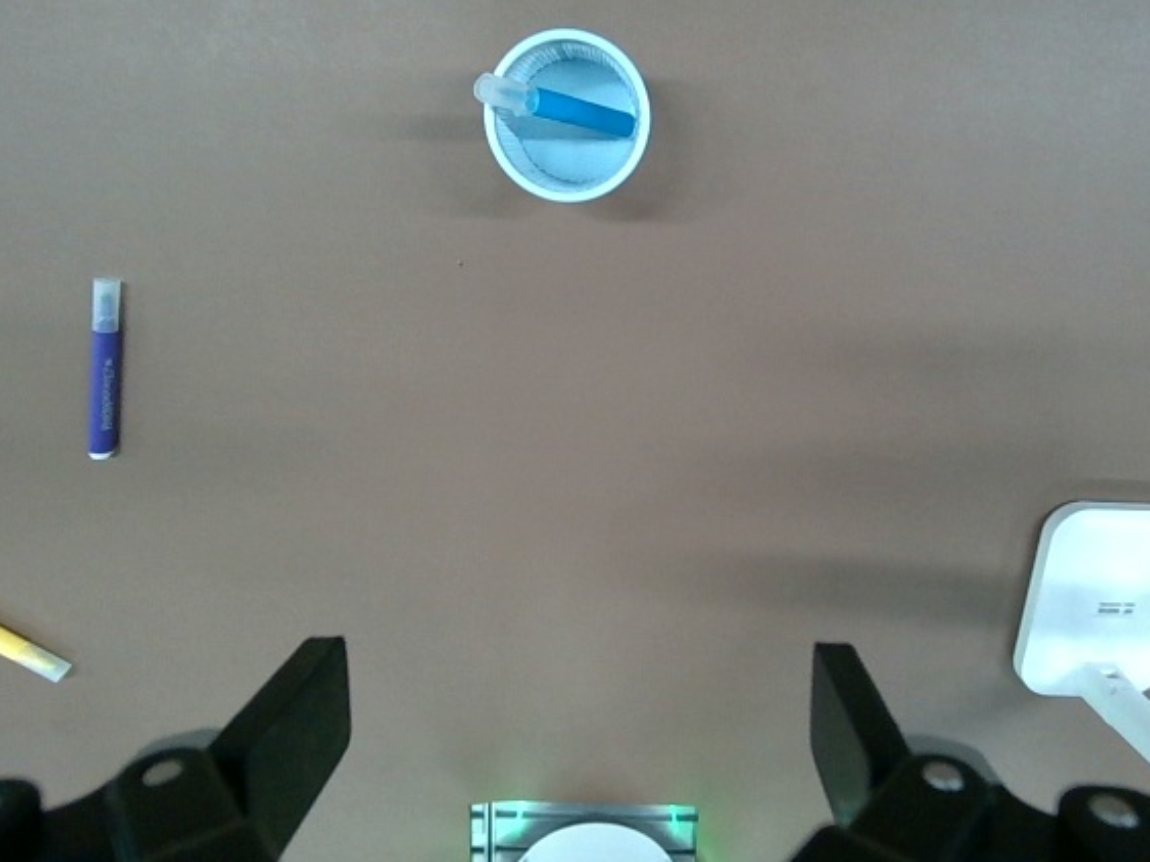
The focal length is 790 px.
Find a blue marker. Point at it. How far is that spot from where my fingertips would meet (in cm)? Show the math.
Where the fingertips would meet: at (588, 662), depth ≈ 16.4 cm
Blue marker: at (107, 291), depth ≈ 53.6 cm
Ahead = object depth − fingertip depth = 53.6 − 16.4 = 37.2 cm
Right of the fingertips ≈ -35.4 cm
Down from the fingertips ≈ -11.7 cm
Total distance = √(ahead² + right² + down²) = √(37.2² + (-35.4)² + (-11.7)²) = 52.7 cm
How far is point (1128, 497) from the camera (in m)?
0.611
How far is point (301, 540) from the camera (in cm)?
59.8
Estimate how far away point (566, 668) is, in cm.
63.7
